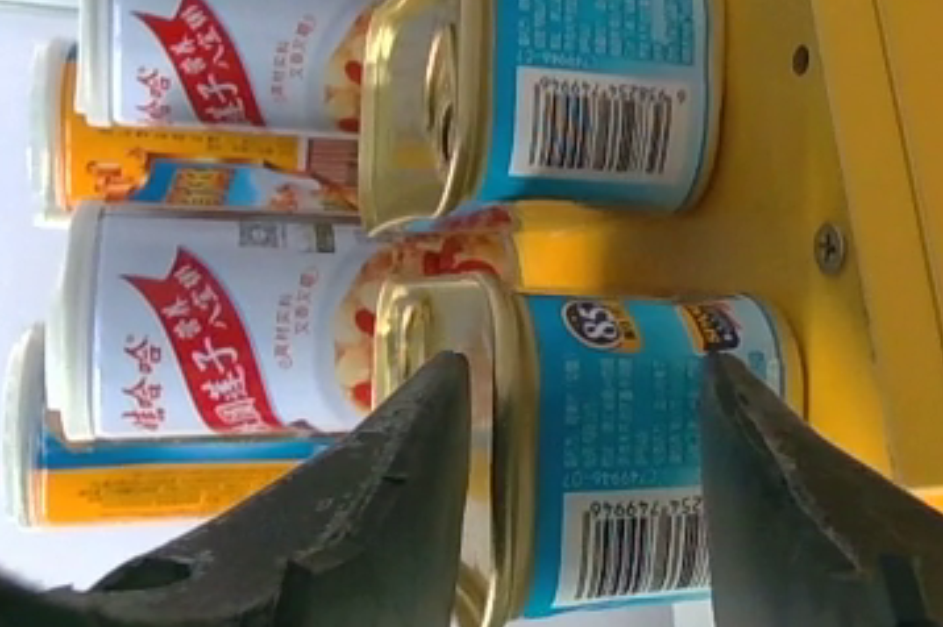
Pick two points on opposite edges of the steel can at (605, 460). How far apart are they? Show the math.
Actual size ~ 4.8 cm
Endpoints: (569, 296), (637, 602)
Apparent size = sqrt((637 - 569)**2 + (602 - 296)**2) = 313 px
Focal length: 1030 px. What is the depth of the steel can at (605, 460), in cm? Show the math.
Depth = focal length * actual size / apparent size = 1030 * 4.8 / 313 = 15.8 cm
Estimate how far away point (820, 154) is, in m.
0.159
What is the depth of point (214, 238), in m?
0.272
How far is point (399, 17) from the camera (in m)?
0.223
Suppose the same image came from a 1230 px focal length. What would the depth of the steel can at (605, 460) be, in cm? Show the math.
Depth = focal length * actual size / apparent size = 1230 * 4.8 / 313 = 18.9 cm
